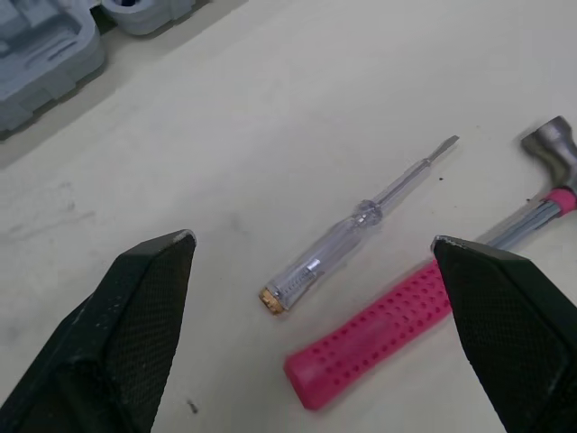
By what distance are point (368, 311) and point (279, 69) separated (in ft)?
0.432

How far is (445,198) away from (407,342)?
0.237 feet

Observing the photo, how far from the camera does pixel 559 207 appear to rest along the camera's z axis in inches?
6.47

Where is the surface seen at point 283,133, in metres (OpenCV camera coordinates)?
(-0.003, -0.043, 0.179)

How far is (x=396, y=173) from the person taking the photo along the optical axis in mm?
176

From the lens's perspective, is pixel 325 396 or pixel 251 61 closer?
pixel 325 396

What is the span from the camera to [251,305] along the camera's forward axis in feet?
0.504

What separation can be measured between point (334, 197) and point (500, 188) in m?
0.085

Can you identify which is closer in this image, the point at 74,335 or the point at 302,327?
the point at 74,335

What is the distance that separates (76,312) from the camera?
62 millimetres

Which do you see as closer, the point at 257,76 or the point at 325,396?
the point at 325,396

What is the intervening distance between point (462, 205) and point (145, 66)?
0.176 meters

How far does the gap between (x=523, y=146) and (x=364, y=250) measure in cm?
10.4

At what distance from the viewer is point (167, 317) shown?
78mm

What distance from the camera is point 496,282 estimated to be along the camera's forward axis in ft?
0.240

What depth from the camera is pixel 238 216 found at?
0.542 feet

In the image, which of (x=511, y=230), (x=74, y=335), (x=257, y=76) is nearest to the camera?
(x=74, y=335)

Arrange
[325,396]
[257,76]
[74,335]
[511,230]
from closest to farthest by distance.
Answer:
[74,335] < [325,396] < [511,230] < [257,76]

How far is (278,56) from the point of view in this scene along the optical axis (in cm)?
19.1

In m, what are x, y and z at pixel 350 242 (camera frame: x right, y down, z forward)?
(0.028, 0.011, 0.165)

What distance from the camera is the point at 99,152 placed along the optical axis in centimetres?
17.0

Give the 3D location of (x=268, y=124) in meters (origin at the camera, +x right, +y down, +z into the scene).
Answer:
(-0.011, -0.048, 0.180)

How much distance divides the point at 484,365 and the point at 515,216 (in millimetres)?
121
